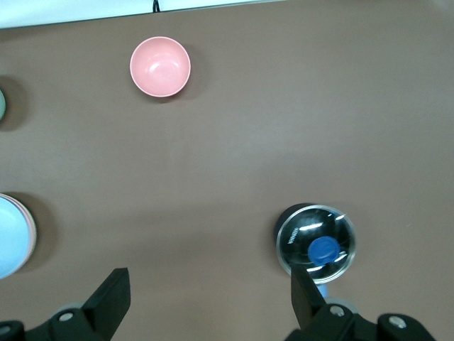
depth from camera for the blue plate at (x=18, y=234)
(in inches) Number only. 25.5
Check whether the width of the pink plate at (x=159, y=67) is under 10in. yes
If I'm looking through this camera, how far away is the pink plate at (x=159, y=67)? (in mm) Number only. 651
